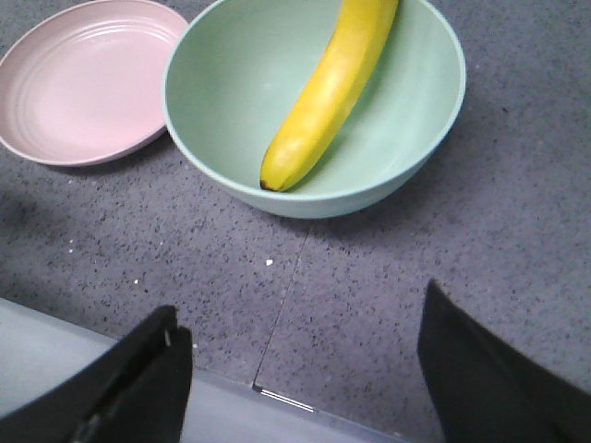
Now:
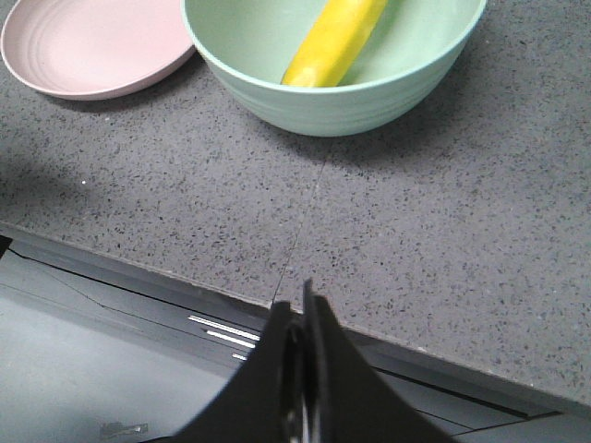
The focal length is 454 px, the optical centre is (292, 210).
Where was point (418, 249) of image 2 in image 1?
[397, 330]
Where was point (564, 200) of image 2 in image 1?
[540, 282]
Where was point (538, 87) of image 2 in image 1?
[519, 159]
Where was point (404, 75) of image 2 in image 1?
[379, 180]
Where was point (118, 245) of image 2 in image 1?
[104, 319]
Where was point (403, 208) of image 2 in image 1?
[382, 285]
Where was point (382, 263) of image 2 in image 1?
[361, 344]
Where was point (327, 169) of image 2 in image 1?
[309, 241]
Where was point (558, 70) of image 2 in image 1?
[538, 141]
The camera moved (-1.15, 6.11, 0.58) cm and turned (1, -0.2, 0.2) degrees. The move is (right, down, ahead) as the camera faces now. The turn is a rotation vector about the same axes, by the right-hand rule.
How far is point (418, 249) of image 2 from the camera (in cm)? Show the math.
Match in image 1: (397, 330)
Lens distortion: small
Without the rotation = (397, 330) rotated by (-1, 0.2, -0.2) degrees = (400, 338)
Parallax in y = 338 - 249 = 89 px
Pixels from centre = 338 - 210 = 128 px
Depth = (focal length * move down - pixels from centre * move ahead) / parallax = (454 * 6.11 - 128 * 0.58) / 89 = (2773.94 - 74.24) / 89 = 2699.7 / 89 = 30.3 cm
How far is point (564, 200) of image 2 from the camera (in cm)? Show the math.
Match in image 1: (540, 282)
Lens distortion: small
Without the rotation = (540, 282) rotated by (-1, 0.2, -0.2) degrees = (543, 289)
Parallax in y = 289 - 200 = 89 px
Pixels from centre = 289 - 210 = 79 px
Depth = (focal length * move down - pixels from centre * move ahead) / parallax = (454 * 6.11 - 79 * 0.58) / 89 = (2773.94 - 45.82) / 89 = 2728.12 / 89 = 30.7 cm
